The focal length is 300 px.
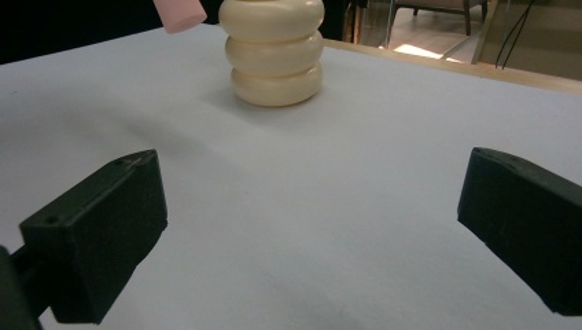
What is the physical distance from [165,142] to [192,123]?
3.7 centimetres

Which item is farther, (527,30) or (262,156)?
(527,30)

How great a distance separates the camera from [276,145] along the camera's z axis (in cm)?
26.0

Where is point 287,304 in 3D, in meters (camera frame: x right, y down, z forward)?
(-0.001, 0.069, 0.147)

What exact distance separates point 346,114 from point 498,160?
0.22m

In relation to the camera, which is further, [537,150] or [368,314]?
[537,150]

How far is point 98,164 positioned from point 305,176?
17.6 centimetres

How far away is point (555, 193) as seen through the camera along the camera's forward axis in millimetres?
65

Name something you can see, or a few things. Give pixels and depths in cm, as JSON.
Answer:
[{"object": "cream cup", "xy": [275, 48], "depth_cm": 27.6}]

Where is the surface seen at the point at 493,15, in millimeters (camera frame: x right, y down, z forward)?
(838, -614, 1222)

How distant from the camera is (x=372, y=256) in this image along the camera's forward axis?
166 mm

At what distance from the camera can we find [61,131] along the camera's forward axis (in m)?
0.30

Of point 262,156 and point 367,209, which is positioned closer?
point 367,209

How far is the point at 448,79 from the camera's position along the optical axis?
0.35 metres

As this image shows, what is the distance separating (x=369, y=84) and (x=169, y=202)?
0.26 meters

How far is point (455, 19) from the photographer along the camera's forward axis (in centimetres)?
330.1

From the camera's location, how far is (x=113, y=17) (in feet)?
2.37

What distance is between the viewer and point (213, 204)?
0.21m
